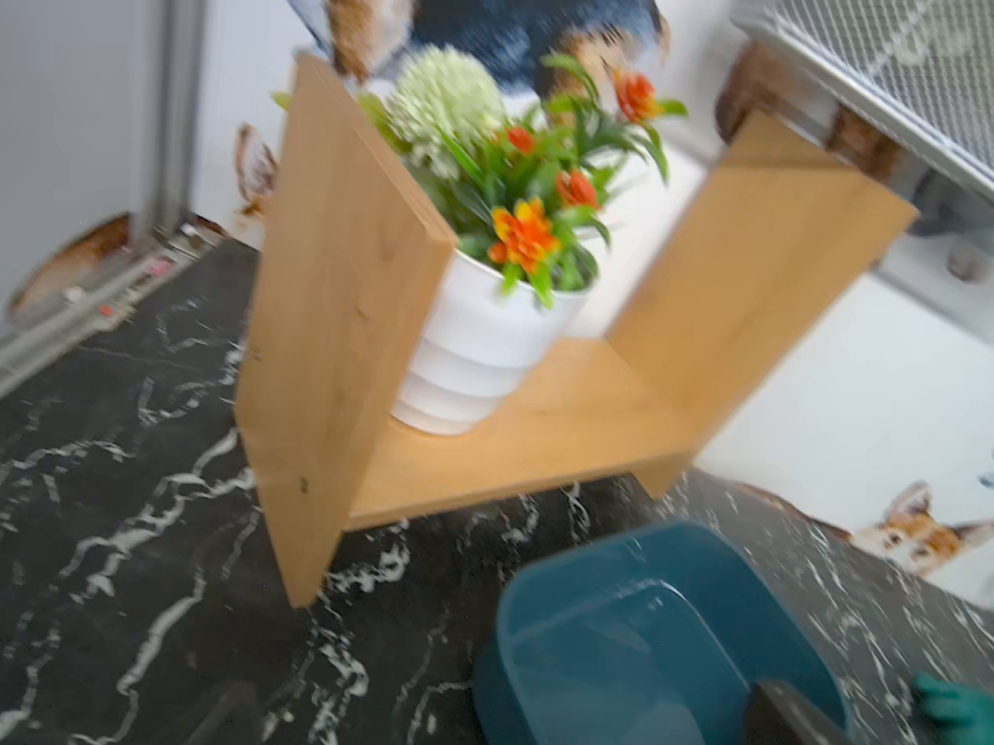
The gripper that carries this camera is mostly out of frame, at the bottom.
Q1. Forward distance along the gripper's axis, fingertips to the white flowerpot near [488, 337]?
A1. 18.5 cm

